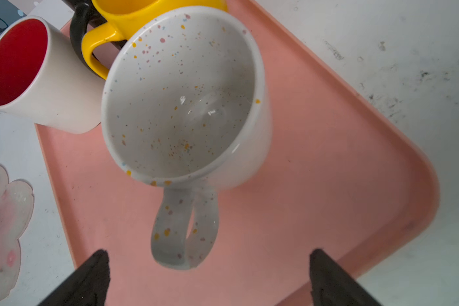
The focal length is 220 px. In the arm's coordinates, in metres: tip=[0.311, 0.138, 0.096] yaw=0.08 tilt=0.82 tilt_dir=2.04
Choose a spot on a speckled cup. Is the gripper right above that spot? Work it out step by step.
Speckled cup: pixel (185, 94)
Where the gripper would land: (249, 233)
Error right in the image ≈ -0.041 m
Error up in the image ≈ 0.103 m
Image right, in the arm's axes = (cos(yaw), sin(yaw)) = (cos(0.08), sin(0.08)) = (0.997, 0.080)
Image up, in the arm's axes = (-sin(yaw), cos(yaw)) = (-0.080, 0.997)
Move = error right × image right + error up × image up = -0.041 × (0.997, 0.080) + 0.103 × (-0.080, 0.997) = (-0.049, 0.099) m
Goal = tip + move = (0.311, 0.138) + (-0.049, 0.099) = (0.262, 0.237) m
Distance to move = √((-0.049)² + 0.099²) = 0.110 m
Lined up (within 0.02 m)? 0.110 ≥ 0.02, so no
